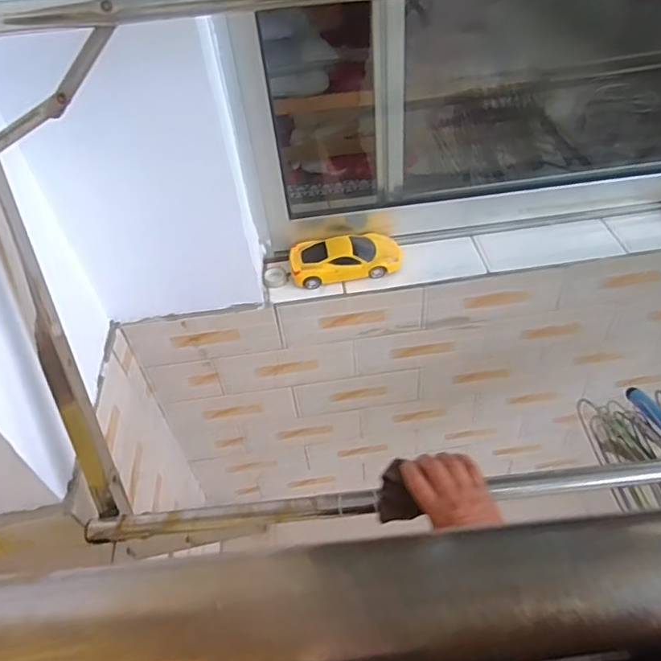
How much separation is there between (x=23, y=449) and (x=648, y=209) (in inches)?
43.05

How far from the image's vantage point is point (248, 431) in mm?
1198

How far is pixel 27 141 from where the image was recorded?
2.153 feet

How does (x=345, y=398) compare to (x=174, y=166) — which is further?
(x=345, y=398)

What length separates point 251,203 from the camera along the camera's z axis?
0.887 meters

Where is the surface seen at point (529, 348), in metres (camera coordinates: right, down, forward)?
(0.424, 0.035, 1.140)

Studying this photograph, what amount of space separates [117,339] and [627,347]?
1.027m

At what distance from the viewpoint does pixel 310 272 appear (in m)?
0.912

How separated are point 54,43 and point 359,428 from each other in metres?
0.924

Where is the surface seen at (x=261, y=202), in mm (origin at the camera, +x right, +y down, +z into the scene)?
(-116, -219, 887)

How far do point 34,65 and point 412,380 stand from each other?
0.851 meters

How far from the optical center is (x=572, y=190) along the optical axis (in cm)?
108.6

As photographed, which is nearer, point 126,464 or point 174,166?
point 174,166

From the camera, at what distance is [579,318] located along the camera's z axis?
1069mm

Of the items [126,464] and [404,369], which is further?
[404,369]

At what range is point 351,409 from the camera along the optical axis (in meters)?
1.181

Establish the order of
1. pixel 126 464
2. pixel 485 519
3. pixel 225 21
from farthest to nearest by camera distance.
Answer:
pixel 126 464
pixel 225 21
pixel 485 519

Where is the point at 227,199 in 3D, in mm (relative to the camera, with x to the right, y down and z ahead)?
(-149, -190, 758)

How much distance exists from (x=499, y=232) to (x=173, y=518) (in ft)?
2.374

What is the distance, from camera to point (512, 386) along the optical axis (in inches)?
49.06

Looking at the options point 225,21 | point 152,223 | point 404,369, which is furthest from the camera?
point 404,369

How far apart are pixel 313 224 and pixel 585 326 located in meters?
0.602

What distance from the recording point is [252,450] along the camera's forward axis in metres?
1.242
